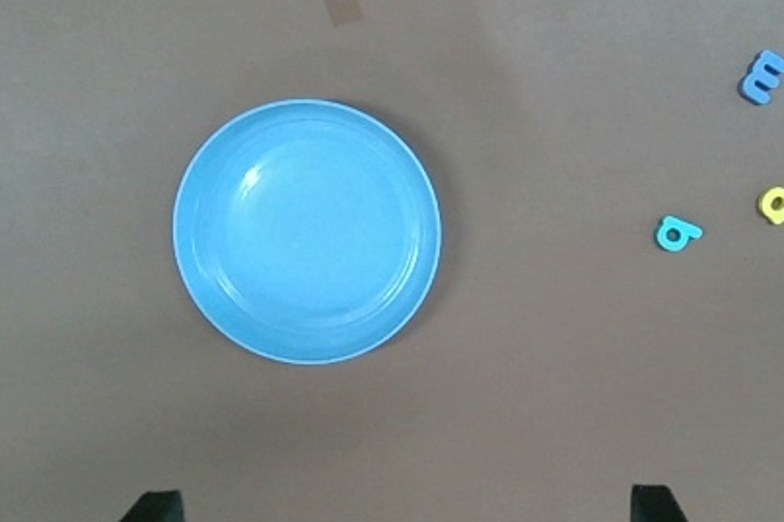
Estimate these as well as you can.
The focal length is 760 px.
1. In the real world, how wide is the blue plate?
~19.7 centimeters
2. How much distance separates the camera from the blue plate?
~57.5 centimeters
